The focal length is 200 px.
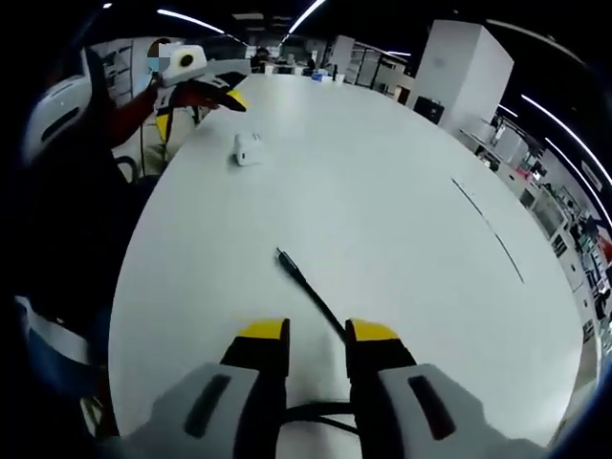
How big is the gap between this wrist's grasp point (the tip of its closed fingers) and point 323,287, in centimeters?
3.8

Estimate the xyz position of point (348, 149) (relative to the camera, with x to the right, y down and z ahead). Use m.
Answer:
(0.062, -0.158, 0.360)

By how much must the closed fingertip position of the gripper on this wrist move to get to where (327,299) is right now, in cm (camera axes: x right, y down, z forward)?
(-0.2, -0.1, 2.9)

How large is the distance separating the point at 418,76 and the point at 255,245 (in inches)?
145.32

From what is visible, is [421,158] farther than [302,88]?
No

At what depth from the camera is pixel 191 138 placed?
0.305 m

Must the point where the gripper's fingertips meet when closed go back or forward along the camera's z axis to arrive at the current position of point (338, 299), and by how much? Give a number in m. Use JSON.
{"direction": "forward", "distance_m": 0.031}

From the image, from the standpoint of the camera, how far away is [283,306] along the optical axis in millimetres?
147

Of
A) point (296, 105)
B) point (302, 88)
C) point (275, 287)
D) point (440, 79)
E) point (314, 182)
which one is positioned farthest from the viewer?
point (440, 79)

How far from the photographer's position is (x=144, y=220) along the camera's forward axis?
0.550 ft

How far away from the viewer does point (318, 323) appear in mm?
142

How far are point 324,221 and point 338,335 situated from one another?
11.9 centimetres

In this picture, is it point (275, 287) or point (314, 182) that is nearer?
point (275, 287)

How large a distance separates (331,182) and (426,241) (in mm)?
149

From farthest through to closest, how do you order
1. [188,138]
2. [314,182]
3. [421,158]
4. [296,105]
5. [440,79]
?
[440,79] → [296,105] → [421,158] → [188,138] → [314,182]

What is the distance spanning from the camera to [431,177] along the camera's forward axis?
36.8cm

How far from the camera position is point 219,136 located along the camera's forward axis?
32.0cm

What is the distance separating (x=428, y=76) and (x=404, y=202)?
10.959 feet

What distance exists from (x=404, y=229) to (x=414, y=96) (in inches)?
136.50

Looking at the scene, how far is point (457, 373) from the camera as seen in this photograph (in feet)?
0.389

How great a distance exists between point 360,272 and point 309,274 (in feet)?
0.155

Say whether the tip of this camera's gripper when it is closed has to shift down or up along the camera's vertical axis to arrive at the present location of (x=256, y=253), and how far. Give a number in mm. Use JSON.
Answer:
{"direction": "up", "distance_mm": 37}

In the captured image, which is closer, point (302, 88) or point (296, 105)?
point (296, 105)

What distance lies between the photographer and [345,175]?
28.9 centimetres

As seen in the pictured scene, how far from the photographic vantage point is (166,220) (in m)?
0.175

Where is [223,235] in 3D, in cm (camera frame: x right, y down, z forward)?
(-8.8, 0.3, 17.9)

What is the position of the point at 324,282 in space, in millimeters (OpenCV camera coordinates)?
(7, 42, 167)
